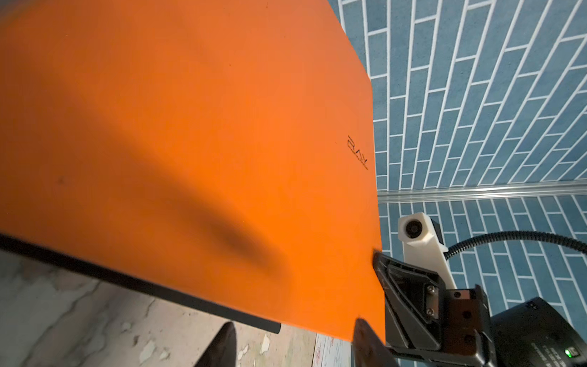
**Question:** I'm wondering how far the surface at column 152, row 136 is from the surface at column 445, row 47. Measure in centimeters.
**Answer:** ~56.2 cm

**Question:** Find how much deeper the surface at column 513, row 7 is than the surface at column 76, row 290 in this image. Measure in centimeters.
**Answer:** ~32.6 cm

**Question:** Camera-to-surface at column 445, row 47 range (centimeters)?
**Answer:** ~46.5 cm

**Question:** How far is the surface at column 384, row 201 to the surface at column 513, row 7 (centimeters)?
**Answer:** ~61.4 cm

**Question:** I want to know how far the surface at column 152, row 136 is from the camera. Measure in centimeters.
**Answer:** ~8.1 cm

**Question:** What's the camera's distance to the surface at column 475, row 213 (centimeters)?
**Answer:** ~78.8 cm

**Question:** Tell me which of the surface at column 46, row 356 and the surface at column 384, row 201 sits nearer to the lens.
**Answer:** the surface at column 46, row 356

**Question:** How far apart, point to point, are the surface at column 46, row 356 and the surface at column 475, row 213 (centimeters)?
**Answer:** ~99.1 cm

